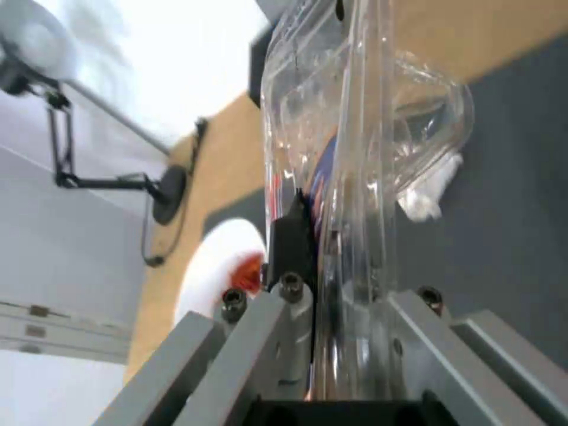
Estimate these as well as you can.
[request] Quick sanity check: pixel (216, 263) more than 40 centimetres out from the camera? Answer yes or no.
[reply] Yes
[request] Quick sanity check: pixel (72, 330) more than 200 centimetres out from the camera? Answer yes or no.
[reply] No
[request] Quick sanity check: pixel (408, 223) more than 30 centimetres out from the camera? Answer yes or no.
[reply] Yes
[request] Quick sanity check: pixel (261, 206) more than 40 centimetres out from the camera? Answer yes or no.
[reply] Yes
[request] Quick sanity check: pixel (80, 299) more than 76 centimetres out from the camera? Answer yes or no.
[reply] Yes
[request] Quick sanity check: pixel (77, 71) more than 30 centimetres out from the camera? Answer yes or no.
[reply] Yes
